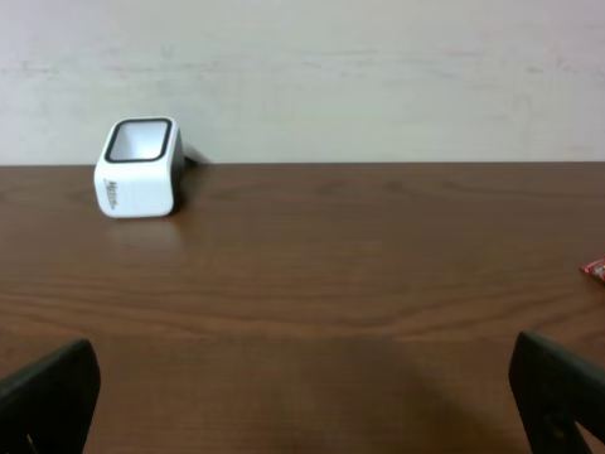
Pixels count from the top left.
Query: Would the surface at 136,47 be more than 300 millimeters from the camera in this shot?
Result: yes
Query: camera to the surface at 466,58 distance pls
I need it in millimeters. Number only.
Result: 541
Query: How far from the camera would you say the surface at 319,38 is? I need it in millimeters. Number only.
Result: 526
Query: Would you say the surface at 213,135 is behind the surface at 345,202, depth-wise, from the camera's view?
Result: yes
